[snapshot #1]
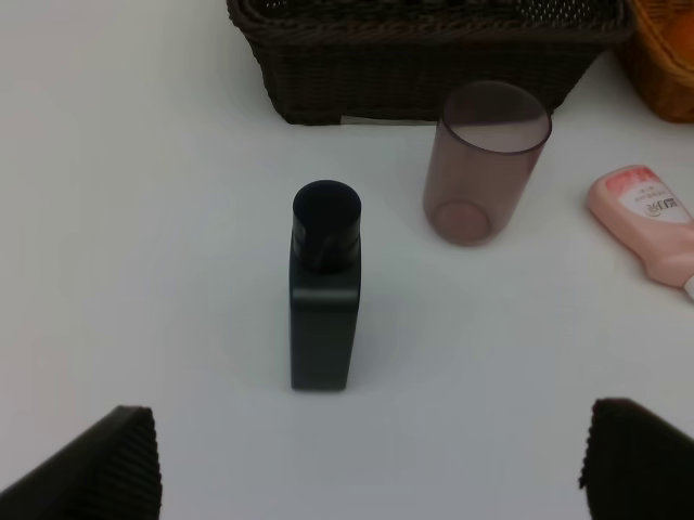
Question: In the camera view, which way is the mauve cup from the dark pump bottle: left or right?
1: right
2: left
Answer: 1: right

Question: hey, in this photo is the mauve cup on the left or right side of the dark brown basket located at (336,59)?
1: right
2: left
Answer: 1: right

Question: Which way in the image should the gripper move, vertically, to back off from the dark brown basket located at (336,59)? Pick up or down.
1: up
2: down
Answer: 2: down

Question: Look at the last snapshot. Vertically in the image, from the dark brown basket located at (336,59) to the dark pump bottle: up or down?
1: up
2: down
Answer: 2: down

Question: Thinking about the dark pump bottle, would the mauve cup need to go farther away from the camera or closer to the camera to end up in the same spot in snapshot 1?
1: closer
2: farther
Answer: 1: closer

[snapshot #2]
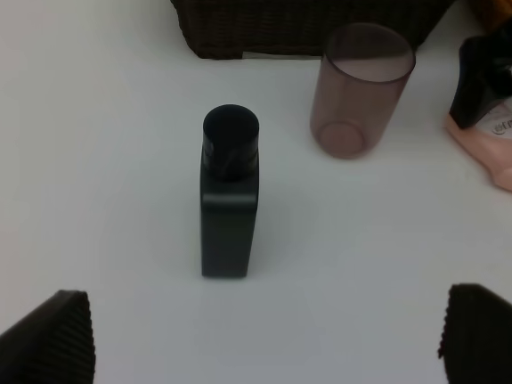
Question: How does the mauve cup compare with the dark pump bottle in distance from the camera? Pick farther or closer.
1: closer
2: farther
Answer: 2: farther

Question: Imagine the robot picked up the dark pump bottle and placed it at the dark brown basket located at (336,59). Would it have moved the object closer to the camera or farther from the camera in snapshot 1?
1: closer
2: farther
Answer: 2: farther

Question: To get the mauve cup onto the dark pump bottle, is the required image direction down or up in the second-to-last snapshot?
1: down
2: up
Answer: 1: down

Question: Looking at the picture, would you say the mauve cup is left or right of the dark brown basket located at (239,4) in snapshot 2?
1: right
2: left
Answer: 1: right

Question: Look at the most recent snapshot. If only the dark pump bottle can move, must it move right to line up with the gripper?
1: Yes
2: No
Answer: 1: Yes

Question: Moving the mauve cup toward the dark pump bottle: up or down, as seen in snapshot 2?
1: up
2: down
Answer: 2: down

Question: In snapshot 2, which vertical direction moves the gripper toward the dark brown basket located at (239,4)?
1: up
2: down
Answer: 1: up

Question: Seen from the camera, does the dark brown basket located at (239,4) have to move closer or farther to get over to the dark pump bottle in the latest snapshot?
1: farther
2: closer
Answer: 2: closer

